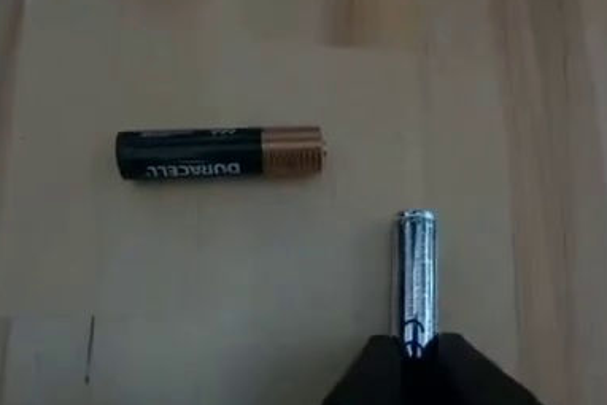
If the silvery battery at 415,281 were shoved sideways into the black Duracell battery at 220,154, which side of the silvery battery at 415,281 would take the hit, right or left, as the camera sees it?
Left
Measuring distance in pixels from the image's bottom edge, which of the silvery battery at 415,281 or the black Duracell battery at 220,154 is closer?
The silvery battery
Printed on a clear overhead transparency and flipped over, which side of the silvery battery at 415,281 would the black Duracell battery at 220,154 show up on, right or left?
Right
In a NumPy image array indexed as img[row, col] with row 0 at the top, is the row index of the black Duracell battery at 220,154 larger than that of the silvery battery at 415,281?
No
